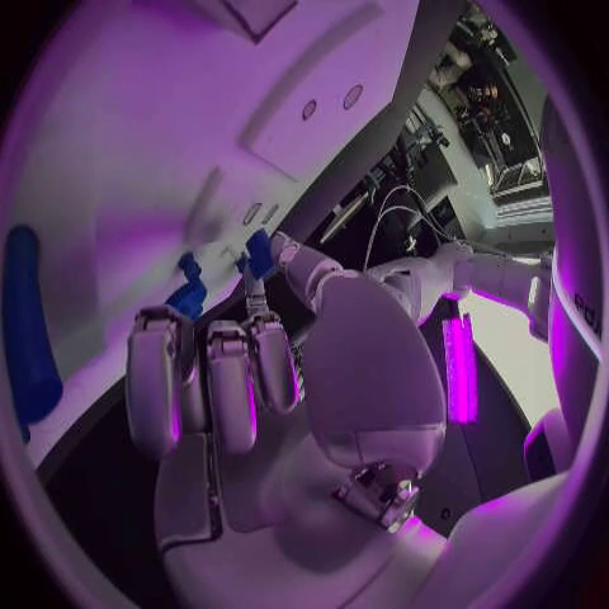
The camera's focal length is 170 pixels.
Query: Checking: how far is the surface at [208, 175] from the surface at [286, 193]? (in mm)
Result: 112mm
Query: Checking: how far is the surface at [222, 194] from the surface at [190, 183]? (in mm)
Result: 26mm
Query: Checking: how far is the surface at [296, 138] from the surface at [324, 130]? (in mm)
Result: 35mm
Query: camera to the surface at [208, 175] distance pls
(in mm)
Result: 77mm
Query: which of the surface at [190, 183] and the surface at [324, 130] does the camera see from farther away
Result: the surface at [324, 130]
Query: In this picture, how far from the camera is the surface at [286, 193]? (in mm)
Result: 175mm
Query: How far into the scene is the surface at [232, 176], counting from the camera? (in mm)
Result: 92mm
